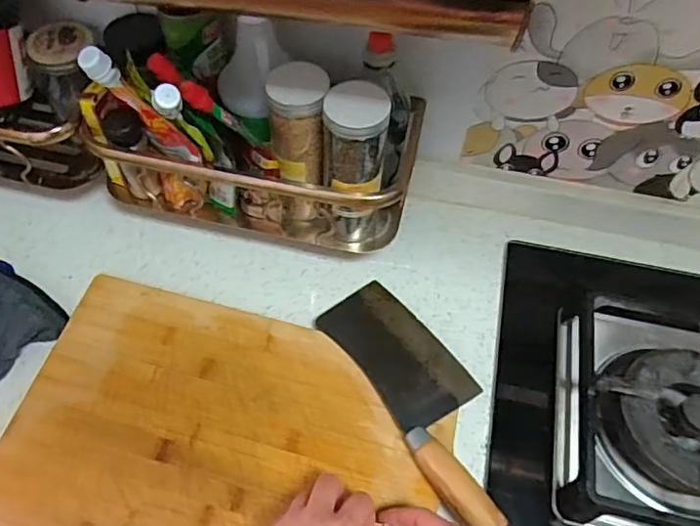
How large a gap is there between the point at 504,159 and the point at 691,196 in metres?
0.205

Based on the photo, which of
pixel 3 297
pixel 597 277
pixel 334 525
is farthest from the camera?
pixel 597 277

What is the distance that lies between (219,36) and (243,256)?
0.796 ft

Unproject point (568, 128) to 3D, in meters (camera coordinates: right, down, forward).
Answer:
(0.228, -0.141, 0.618)

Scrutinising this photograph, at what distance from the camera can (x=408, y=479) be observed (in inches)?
20.67

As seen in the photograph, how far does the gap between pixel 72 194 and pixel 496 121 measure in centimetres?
51.1

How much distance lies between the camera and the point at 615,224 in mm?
705

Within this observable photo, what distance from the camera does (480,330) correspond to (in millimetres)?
625

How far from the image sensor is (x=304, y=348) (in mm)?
588

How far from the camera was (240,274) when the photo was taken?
0.654 m

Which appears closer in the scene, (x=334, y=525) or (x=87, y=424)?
(x=334, y=525)

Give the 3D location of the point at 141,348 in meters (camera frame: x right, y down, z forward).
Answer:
(-0.217, 0.089, 0.576)

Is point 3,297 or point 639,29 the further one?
point 3,297

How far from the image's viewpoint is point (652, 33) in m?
0.519

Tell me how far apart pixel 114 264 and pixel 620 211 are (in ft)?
1.950

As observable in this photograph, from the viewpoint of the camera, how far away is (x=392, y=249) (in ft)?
2.228

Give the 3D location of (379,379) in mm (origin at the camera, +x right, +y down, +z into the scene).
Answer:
(29, 118, 579)

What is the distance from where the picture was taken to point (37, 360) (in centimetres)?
58.5

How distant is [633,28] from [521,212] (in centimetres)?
24.4

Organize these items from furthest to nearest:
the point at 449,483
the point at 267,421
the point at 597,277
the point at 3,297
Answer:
the point at 597,277, the point at 3,297, the point at 267,421, the point at 449,483

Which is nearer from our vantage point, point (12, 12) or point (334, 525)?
point (334, 525)

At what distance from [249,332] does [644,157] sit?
17.91 inches

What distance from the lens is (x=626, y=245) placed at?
28.08 inches
